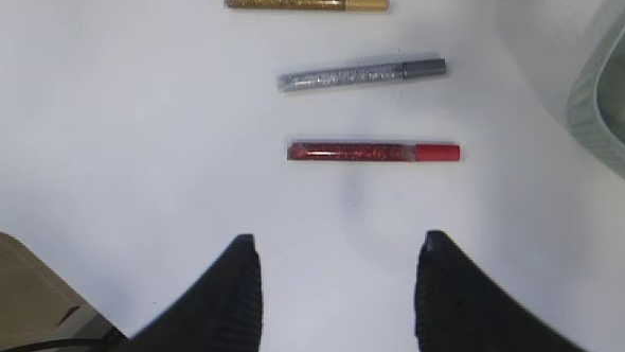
Seen from the wrist camera, the red pen at <373, 153> is offset from the fingertips by 1.3 inches right.
The camera is separated from the red pen at <373, 153> by 15.4 inches.
